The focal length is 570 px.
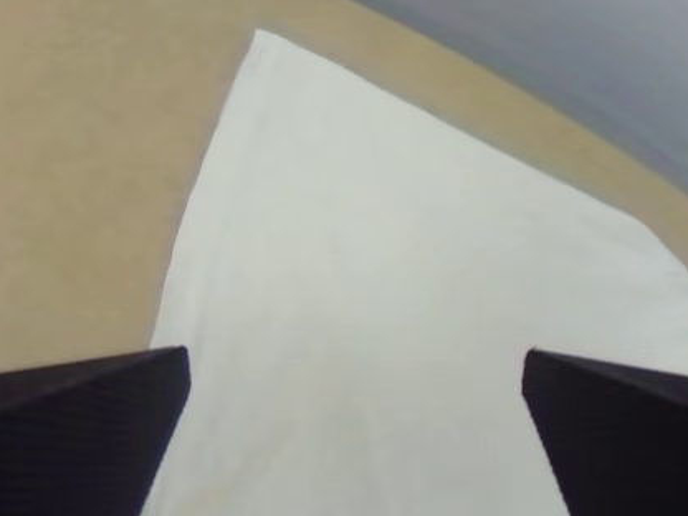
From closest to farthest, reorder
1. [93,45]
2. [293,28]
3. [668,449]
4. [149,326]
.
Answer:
[668,449] → [149,326] → [93,45] → [293,28]

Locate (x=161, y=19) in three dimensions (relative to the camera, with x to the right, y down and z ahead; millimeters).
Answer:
(-117, -150, 328)

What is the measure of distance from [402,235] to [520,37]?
0.986ft

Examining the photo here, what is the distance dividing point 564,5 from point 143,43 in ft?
1.216

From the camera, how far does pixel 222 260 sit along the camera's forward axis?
0.939ft

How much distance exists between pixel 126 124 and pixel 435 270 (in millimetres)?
194

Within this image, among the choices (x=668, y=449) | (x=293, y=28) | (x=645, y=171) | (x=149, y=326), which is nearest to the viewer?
(x=668, y=449)

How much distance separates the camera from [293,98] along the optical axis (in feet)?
1.108

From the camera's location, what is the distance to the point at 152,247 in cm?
27.7

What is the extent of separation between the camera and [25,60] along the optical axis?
28.7 centimetres

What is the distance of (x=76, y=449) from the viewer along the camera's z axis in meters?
0.070

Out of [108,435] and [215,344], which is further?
[215,344]

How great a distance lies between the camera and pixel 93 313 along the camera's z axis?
254 mm

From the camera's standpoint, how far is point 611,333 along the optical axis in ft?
1.166

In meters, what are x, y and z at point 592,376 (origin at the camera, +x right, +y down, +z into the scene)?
(0.039, 0.019, 0.082)

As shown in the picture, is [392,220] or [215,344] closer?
[215,344]

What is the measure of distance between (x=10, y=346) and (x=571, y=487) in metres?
0.244

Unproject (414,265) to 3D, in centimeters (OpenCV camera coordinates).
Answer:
(4.0, 0.4, 32.3)

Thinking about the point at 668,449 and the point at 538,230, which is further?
the point at 538,230

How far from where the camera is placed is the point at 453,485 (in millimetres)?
283

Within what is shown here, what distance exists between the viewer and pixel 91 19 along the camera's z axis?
1.021 ft

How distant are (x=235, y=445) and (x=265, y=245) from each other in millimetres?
105

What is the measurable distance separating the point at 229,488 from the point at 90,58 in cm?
25.1
